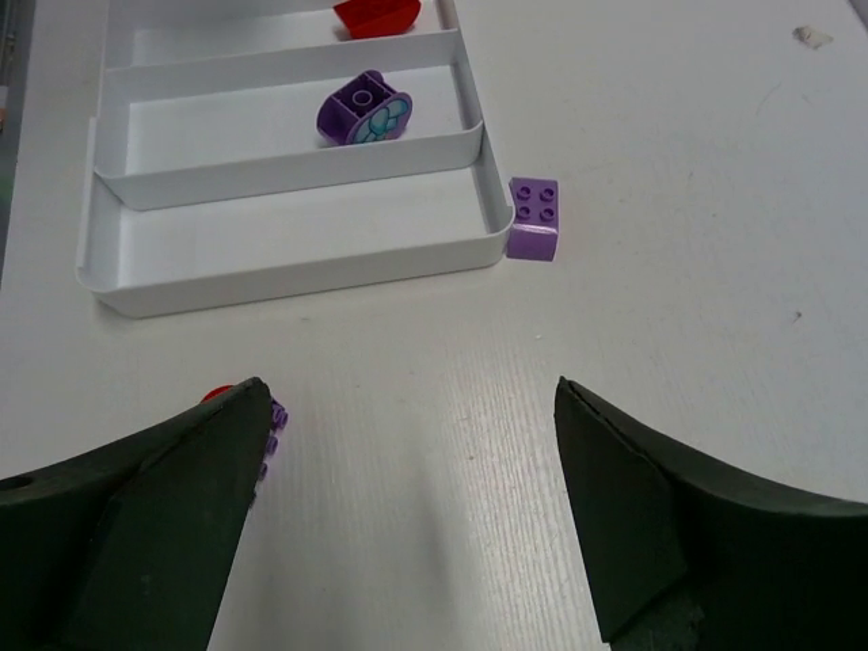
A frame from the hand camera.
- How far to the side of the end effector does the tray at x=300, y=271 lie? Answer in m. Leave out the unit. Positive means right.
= -0.078
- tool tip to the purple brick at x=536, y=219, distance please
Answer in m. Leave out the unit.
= 0.240
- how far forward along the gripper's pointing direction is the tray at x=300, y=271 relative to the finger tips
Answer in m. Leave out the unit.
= 0.154
